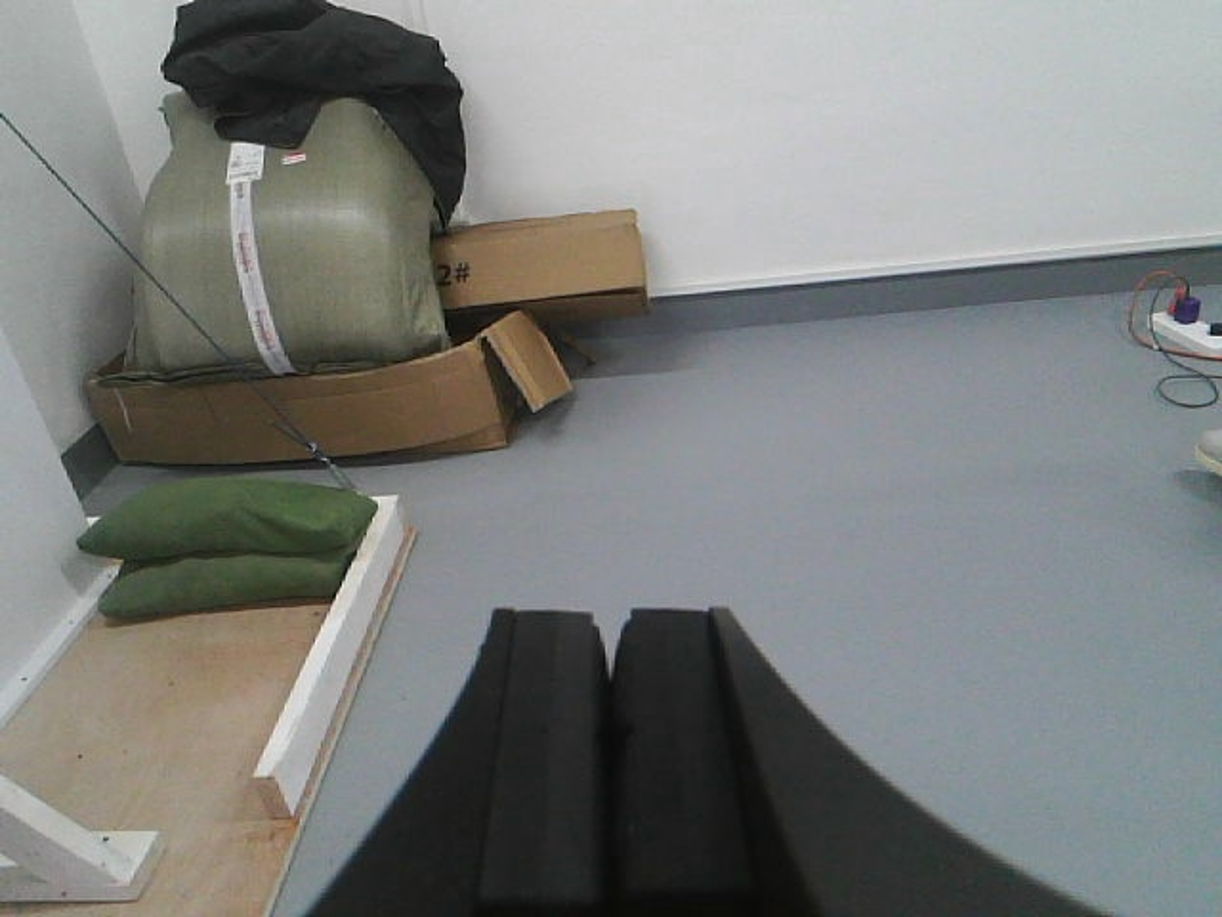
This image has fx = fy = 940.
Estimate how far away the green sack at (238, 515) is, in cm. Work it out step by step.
Actual size ≈ 45.8 cm
Opposite edges: (97, 522), (375, 510)
Apparent size = √((375 - 97)² + (522 - 510)²) = 278 px
Distance = focal length · actual size / apparent size = 940 · 45.8 / 278 = 154.9 cm
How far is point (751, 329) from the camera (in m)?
2.476
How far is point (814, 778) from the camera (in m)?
0.095
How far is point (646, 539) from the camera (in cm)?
170.7
